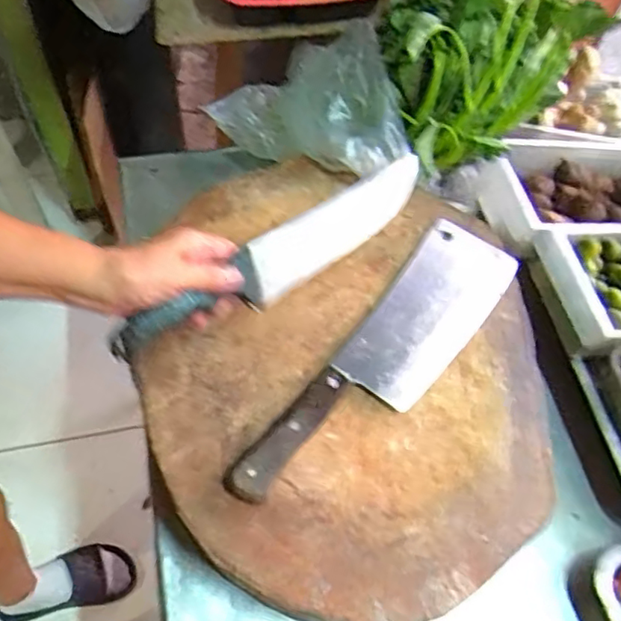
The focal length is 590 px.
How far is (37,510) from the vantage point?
3.852 feet

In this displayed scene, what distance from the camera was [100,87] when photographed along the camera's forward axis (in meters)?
1.130

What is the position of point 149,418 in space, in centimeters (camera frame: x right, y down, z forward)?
(-14.2, 9.6, 51.1)

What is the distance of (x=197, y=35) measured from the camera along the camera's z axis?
72.4 centimetres

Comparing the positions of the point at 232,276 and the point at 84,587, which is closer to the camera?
the point at 232,276

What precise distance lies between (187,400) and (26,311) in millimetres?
960

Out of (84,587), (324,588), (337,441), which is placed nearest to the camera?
(324,588)

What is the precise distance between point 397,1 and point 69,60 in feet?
2.191

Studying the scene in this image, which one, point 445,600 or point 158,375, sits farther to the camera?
point 158,375

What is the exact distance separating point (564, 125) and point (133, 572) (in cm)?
102.3

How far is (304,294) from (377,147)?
0.563 feet

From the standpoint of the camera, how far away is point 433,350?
0.562 meters

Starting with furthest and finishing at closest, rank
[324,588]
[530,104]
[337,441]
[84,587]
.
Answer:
1. [84,587]
2. [530,104]
3. [337,441]
4. [324,588]

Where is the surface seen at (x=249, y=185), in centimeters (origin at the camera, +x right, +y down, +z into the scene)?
(-6.8, -13.7, 64.6)

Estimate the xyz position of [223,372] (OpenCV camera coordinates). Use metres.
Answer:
(-0.081, 0.057, 0.537)

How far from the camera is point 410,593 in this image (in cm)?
46.8

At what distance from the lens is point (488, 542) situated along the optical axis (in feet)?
1.615

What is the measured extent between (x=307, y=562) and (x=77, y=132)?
3.445ft

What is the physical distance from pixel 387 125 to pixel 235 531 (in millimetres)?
425

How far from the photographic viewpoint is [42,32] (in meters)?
1.040

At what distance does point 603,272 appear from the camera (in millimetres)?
651

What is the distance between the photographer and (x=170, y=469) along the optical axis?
490 millimetres
